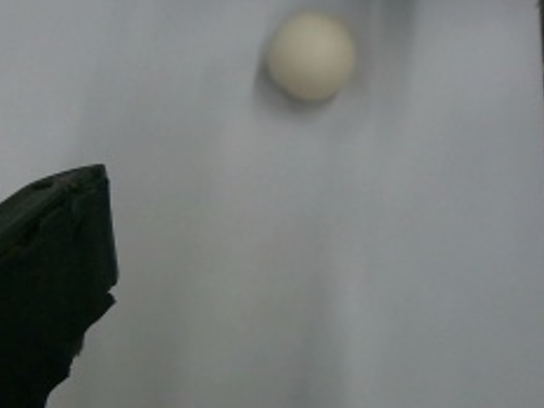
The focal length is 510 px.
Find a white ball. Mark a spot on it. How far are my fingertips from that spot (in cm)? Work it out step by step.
Where the fingertips would meet: pixel (362, 196), depth ≈ 11.2 cm
White ball: pixel (310, 48), depth ≈ 21.7 cm
Forward = object depth − fingertip depth = 21.7 − 11.2 = 10.5 cm
Right of the fingertips ≈ -1.2 cm
Down from the fingertips ≈ -5.7 cm
Straight-line distance = √(forward² + right² + down²) = √(10.5² + (-1.2)² + (-5.7)²) = 12.0 cm
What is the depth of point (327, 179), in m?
0.24
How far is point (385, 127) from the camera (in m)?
0.25
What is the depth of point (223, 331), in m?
0.21
